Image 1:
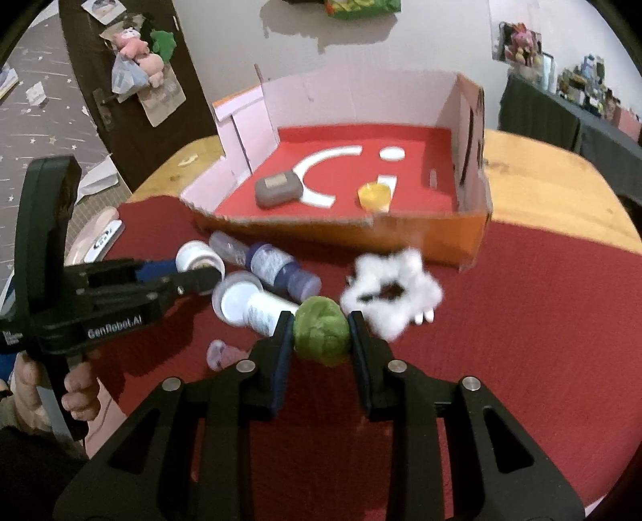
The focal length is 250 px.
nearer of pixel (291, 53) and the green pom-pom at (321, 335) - the green pom-pom at (321, 335)
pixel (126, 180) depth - 0.951 metres
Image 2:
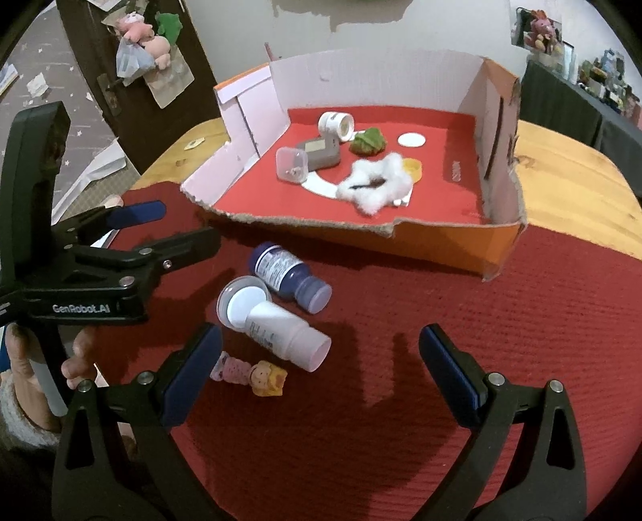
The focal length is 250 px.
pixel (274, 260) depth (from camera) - 0.159 metres
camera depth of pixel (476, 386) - 0.060 metres
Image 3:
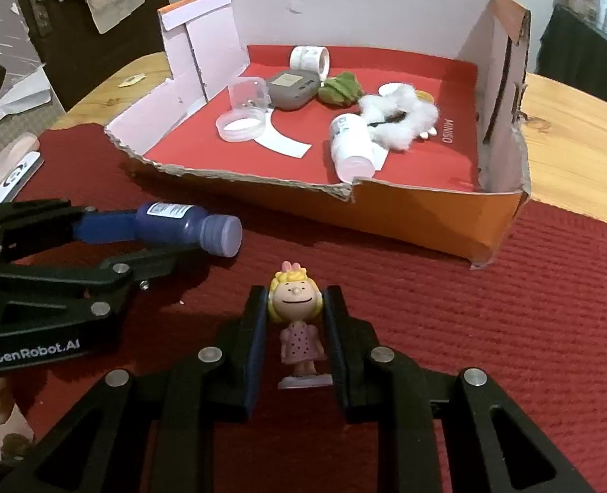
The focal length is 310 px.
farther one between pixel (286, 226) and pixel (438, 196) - pixel (286, 226)
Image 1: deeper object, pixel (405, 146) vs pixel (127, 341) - pixel (405, 146)
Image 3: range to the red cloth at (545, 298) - 0.127 metres
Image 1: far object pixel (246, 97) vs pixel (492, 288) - pixel (246, 97)
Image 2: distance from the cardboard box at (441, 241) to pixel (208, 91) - 1.768 metres
